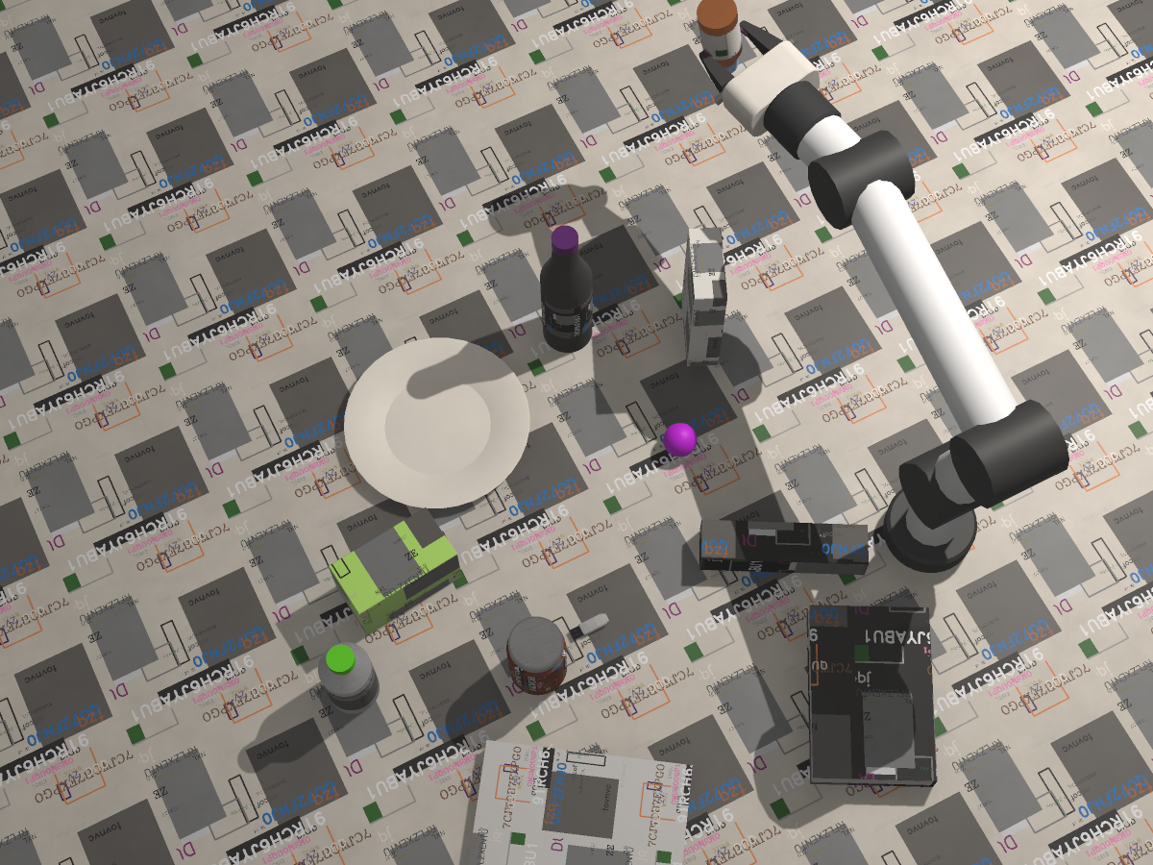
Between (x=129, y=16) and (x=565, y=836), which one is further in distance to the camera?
(x=129, y=16)

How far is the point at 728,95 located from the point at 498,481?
0.514 meters

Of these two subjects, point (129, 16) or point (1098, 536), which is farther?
point (129, 16)

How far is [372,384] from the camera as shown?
86.95 inches

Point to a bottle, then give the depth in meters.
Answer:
[566,294], 2.103 meters

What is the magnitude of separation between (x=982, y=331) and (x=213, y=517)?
0.942 meters

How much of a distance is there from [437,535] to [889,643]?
515 millimetres

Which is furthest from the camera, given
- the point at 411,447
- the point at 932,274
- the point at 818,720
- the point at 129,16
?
the point at 129,16

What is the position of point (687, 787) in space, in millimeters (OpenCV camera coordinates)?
(120, 385, 2012)

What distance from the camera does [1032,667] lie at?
81.86 inches

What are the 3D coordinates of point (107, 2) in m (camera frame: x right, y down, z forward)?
(-0.618, -0.566, 2.443)

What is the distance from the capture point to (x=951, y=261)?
89.79 inches

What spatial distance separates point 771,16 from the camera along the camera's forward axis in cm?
242.5

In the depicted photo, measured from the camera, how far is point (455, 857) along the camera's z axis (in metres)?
2.002

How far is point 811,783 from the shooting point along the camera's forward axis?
202.9cm

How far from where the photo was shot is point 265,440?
2.196 m

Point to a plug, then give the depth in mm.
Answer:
(589, 626), 2094 mm

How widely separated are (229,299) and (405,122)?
12.83 inches

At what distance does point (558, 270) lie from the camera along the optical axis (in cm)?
207.8
